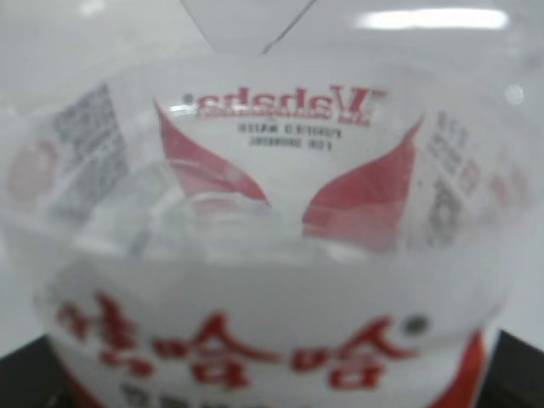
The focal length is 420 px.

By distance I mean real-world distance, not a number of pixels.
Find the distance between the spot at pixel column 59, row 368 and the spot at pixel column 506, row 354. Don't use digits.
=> Seven centimetres.
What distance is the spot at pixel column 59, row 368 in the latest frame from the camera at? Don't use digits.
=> Seven centimetres.
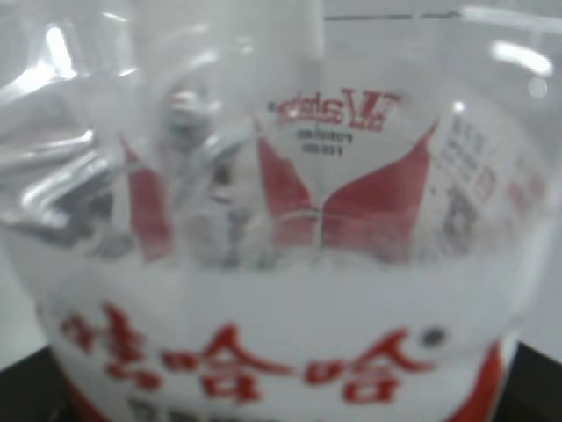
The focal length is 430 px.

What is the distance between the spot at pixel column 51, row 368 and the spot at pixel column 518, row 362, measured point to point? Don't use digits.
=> Seven centimetres.
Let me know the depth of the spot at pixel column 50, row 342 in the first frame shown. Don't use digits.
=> Seven centimetres.
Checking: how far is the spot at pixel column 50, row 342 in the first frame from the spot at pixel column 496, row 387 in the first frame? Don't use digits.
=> Seven centimetres.
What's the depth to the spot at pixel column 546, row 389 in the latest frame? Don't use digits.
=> Six centimetres.
